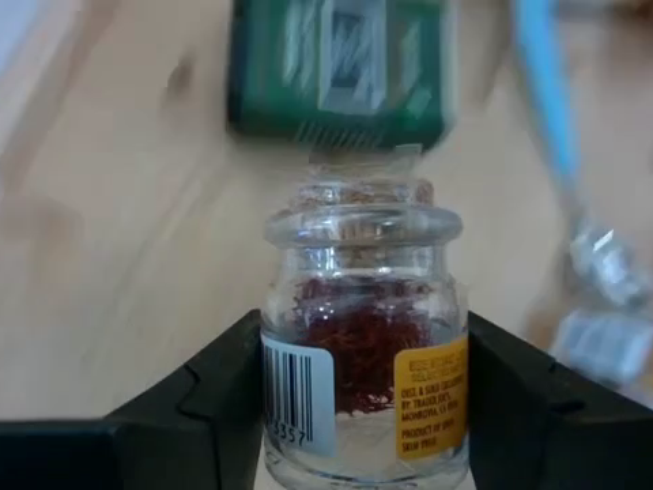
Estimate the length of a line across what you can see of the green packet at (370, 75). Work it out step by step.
Actual span ≈ 8.1 cm
Edge pixels: (229, 75), (450, 75)
Span in the image = 450 - 229 = 221 px
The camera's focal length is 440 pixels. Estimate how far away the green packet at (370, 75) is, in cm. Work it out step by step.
Distance from the camera = focal length · actual span / span in the image = 440 · 8.1 / 221 = 16.1 cm
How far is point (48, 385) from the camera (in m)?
0.155
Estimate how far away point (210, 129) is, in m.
0.178
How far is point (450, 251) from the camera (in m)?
0.187
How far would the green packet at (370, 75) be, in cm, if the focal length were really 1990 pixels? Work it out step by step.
Distance from the camera = focal length · actual span / span in the image = 1990 · 8.1 / 221 = 72.9 cm
